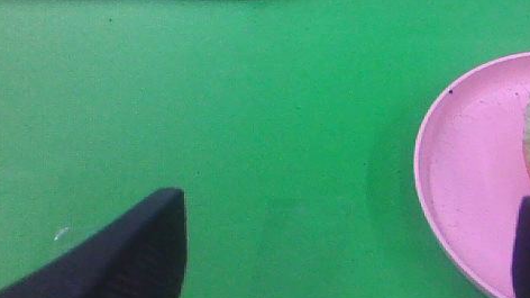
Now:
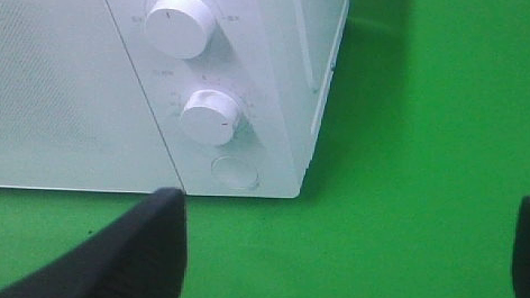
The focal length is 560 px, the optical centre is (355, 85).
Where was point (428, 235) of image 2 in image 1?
[387, 15]
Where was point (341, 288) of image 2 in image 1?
[318, 51]
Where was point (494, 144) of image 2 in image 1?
out of view
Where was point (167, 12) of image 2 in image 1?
out of view
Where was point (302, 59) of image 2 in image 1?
out of view
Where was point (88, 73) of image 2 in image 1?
out of view
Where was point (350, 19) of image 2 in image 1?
out of view
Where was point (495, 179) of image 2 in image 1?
out of view
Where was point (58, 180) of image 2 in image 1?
out of view
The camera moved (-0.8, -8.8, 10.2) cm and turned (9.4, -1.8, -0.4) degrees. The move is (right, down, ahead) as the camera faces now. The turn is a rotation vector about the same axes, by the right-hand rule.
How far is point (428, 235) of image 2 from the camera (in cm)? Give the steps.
Match in image 1: (387, 15)
Lens distortion: small
Without the rotation = (387, 15) rotated by (-9.4, 1.8, 0.4) degrees = (405, 107)
Parallax in y = 107 - 235 = -128 px
Pixels from centre = 107 - 85 = 22 px
Depth = (focal length · move down - pixels from centre · move ahead) / parallax = (560 · (-8.8) - 22 · 10.2) / (-128) = (-4928 - 224.4) / (-128) = -5152.4 / (-128) = 40.3 cm
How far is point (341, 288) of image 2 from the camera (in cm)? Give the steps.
Match in image 1: (318, 51)
Lens distortion: small
Without the rotation = (318, 51) rotated by (-9.4, 1.8, 0.4) degrees = (335, 143)
Parallax in y = 143 - 288 = -145 px
Pixels from centre = 143 - 85 = 58 px
Depth = (focal length · move down - pixels from centre · move ahead) / parallax = (560 · (-8.8) - 58 · 10.2) / (-145) = (-4928 - 591.6) / (-145) = -5519.6 / (-145) = 38.1 cm
